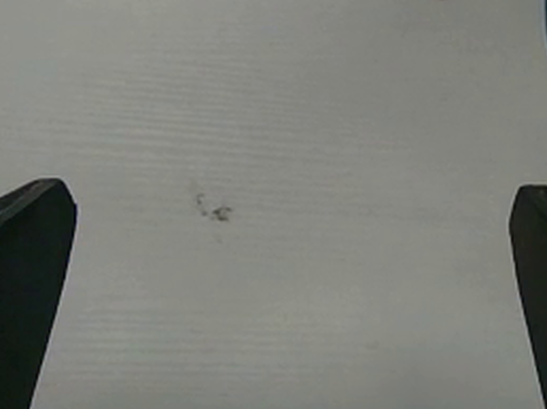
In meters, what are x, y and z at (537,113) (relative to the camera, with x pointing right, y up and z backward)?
(0.114, 0.039, -0.350)

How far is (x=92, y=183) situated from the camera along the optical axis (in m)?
0.36

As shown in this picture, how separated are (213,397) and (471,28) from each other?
0.636ft

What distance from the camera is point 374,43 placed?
0.35 meters

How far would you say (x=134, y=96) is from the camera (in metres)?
0.35

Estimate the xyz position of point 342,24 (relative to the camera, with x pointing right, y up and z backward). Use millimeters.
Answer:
(30, 77, -348)

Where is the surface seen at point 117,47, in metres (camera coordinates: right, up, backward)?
(-0.066, 0.067, -0.352)

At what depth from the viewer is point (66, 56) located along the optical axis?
35.3cm

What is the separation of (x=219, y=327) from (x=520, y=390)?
0.438ft

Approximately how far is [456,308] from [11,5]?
0.756ft

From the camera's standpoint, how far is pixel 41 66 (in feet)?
1.16

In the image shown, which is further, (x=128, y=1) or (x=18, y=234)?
(x=128, y=1)

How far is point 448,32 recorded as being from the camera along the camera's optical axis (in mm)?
347

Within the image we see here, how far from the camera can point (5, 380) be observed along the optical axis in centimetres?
12.7

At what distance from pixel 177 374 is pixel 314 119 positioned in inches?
4.89

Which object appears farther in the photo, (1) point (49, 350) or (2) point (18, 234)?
(1) point (49, 350)

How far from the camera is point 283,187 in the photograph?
0.36 meters

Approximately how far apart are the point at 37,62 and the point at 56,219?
0.734 ft

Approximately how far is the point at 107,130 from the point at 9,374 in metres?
0.24

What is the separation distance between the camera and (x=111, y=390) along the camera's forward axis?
371 millimetres
